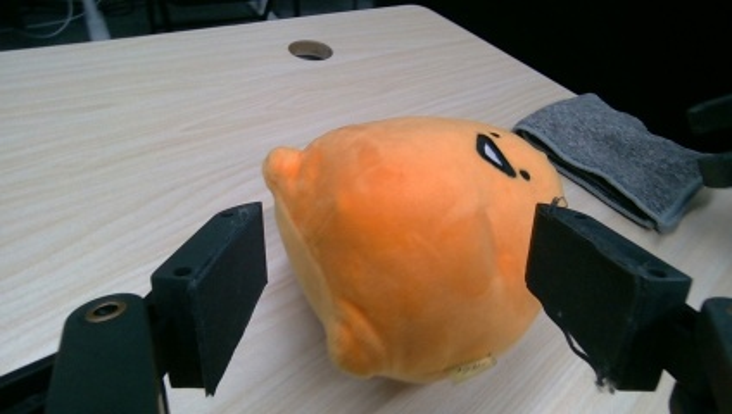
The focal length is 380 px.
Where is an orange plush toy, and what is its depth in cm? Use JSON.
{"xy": [408, 194], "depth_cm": 13.8}
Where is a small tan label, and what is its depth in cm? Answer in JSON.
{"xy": [468, 370], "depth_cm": 15.2}
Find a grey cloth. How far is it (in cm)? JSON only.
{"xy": [631, 166], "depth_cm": 33.2}
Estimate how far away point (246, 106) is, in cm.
33.0
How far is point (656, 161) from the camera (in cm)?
32.9
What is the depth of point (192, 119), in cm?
30.5
